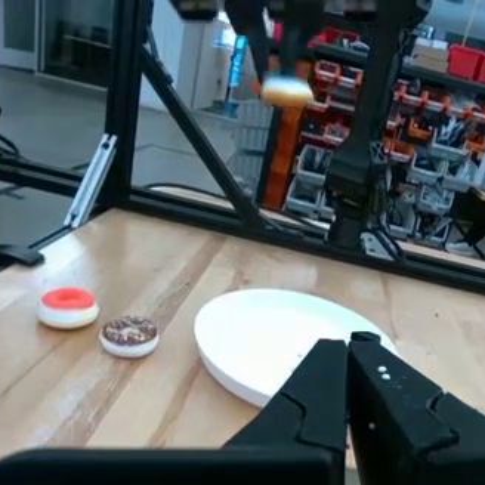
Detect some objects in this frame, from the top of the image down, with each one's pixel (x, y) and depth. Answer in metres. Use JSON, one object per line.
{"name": "red plastic bin", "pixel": [463, 62], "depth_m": 1.938}
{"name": "chocolate sprinkled donut", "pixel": [126, 330], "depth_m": 0.405}
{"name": "white plate", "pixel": [250, 342], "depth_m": 0.445}

